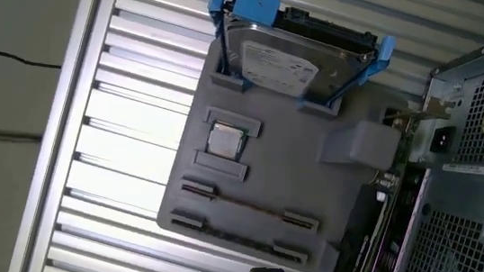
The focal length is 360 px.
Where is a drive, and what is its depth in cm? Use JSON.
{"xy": [296, 62], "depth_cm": 25.9}
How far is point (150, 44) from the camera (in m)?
0.373
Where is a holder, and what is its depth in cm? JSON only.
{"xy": [287, 167], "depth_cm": 36.9}
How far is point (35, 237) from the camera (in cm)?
38.4
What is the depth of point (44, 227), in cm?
37.7
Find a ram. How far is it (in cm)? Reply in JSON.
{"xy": [255, 208], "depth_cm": 36.7}
